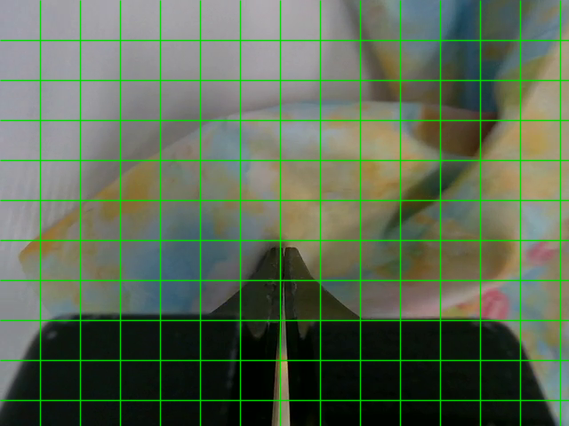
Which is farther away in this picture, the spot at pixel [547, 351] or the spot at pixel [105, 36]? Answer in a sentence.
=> It would be the spot at pixel [547, 351].
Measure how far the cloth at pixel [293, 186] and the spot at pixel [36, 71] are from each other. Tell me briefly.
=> About 114 mm apart.
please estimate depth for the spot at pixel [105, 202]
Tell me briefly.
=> 135 mm or so.
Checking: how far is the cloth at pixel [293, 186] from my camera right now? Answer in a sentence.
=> That's 145 mm.
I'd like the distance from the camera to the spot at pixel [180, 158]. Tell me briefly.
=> 135 mm.
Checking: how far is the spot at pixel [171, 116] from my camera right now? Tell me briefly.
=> About 155 mm from the camera.
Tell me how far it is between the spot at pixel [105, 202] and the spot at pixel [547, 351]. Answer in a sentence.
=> It comes to 240 mm.
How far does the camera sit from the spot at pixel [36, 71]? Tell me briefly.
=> Approximately 138 mm.
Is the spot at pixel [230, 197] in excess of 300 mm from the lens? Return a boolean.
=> False
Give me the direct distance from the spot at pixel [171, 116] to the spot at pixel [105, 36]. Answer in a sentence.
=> My estimate is 41 mm.
